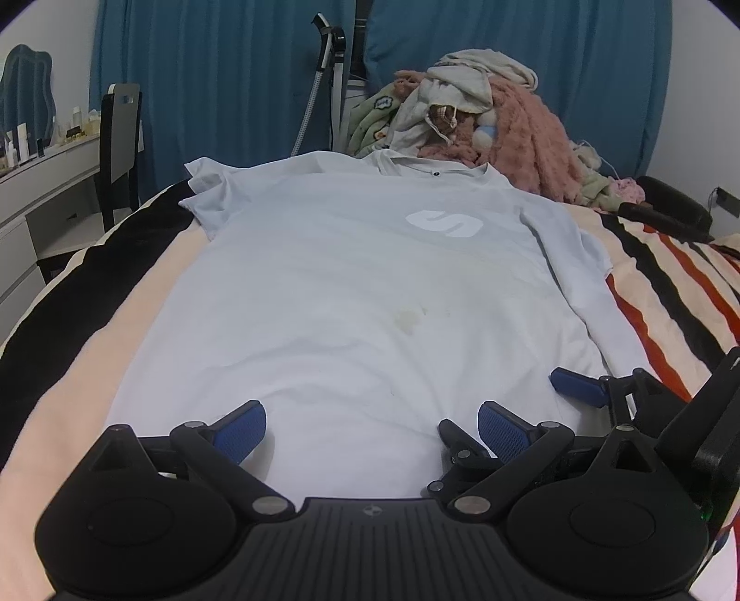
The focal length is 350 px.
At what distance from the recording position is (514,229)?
461mm

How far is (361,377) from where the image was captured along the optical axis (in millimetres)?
236

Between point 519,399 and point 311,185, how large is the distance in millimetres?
399

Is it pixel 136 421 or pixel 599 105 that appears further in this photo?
pixel 599 105

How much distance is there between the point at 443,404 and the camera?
22.9cm

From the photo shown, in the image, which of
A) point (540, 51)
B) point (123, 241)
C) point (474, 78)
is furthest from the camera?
point (540, 51)

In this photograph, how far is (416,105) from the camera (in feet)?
3.369

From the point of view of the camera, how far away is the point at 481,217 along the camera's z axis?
468 mm

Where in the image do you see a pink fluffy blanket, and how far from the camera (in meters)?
[503,124], 0.943 meters

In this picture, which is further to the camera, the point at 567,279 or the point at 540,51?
the point at 540,51

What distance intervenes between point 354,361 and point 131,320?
0.198 metres

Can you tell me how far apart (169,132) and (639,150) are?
8.581 feet

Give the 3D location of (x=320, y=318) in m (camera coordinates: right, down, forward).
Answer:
(-0.042, -0.006, 0.277)

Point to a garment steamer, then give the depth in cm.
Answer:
[337, 78], 106.6 cm

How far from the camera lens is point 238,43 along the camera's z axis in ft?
3.516

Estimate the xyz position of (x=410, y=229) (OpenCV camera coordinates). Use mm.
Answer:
(47, -121, 424)

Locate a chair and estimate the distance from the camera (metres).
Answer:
[117, 153], 0.842 metres

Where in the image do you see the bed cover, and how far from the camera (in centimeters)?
(670, 296), 43.2 centimeters

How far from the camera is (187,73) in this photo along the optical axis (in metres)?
1.115

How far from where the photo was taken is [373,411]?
0.707ft

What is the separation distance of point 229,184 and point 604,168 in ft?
5.866

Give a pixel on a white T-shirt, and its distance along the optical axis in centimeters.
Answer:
(351, 287), 31.5 centimeters
